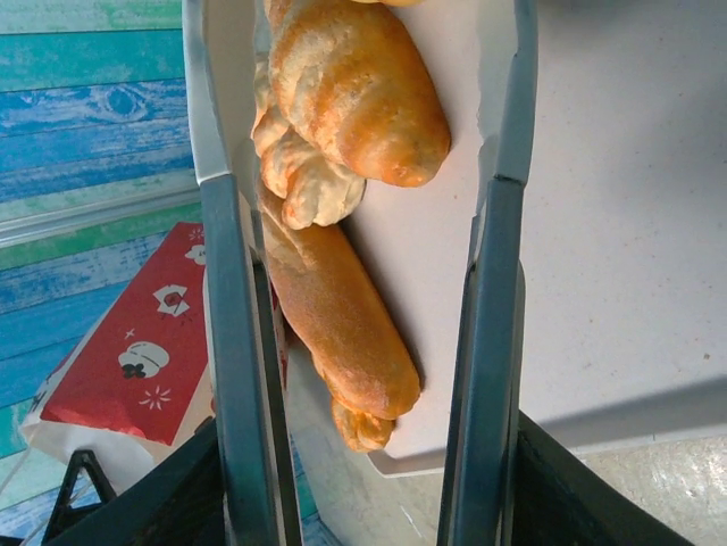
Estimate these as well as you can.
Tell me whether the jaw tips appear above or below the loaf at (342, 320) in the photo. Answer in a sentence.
In the photo, the jaw tips are below the loaf at (342, 320).
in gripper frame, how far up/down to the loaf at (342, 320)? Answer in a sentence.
The gripper should go 6.7cm down.
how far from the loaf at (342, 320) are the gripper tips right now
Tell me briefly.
15.4cm.
